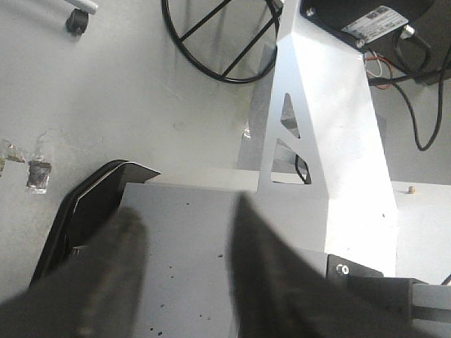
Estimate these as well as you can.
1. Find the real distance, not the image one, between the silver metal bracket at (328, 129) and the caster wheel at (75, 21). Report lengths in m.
0.831 m
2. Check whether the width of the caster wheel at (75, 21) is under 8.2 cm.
yes
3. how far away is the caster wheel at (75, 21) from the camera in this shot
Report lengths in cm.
108.0 cm
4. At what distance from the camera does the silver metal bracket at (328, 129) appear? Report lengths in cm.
46.6 cm
